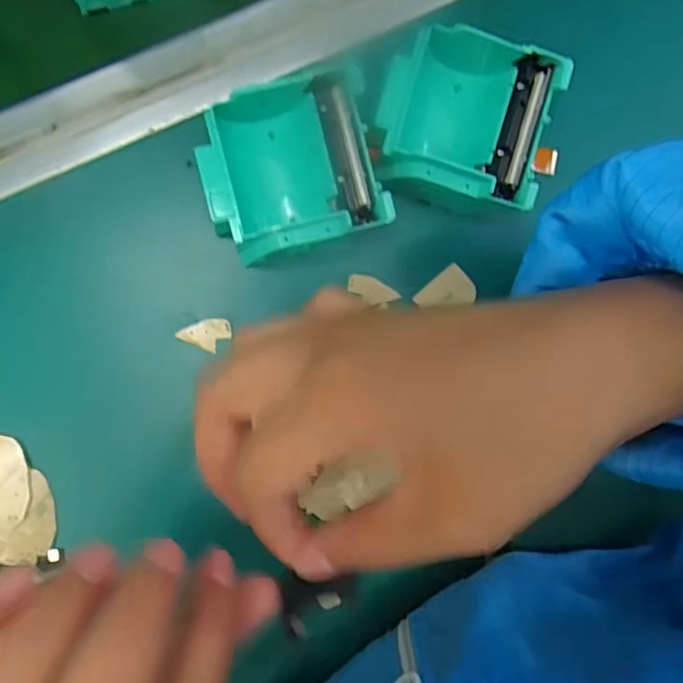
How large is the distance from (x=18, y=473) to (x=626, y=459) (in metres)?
0.263

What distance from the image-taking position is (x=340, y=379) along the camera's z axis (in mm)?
154

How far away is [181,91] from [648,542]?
33.7 cm

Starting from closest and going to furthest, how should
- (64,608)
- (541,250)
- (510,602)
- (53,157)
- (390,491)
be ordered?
1. (64,608)
2. (390,491)
3. (541,250)
4. (510,602)
5. (53,157)

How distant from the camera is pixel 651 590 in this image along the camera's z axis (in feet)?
0.904

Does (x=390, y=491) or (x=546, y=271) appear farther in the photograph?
(x=546, y=271)

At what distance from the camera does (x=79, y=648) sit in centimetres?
12.5

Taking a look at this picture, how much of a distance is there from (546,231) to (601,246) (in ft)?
0.065

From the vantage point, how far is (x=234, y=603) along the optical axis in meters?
0.167

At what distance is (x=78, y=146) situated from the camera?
0.285 m

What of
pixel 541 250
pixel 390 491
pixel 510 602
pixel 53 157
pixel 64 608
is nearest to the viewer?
pixel 64 608

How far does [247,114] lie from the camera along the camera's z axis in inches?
10.43

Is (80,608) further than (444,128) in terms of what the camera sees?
No

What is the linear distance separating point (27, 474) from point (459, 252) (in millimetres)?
240

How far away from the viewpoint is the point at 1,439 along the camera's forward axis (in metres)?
0.278

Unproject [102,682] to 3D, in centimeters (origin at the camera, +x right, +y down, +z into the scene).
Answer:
(-5.0, 7.1, 12.0)

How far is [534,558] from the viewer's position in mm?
278

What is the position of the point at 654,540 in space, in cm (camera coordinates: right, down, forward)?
(16.8, 10.7, 31.0)

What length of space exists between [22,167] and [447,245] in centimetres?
21.5

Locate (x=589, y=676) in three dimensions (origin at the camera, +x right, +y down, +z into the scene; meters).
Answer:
(0.079, 0.106, 0.183)

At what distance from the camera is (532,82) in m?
0.271

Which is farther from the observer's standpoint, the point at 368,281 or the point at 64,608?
the point at 368,281

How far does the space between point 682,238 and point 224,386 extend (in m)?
0.134
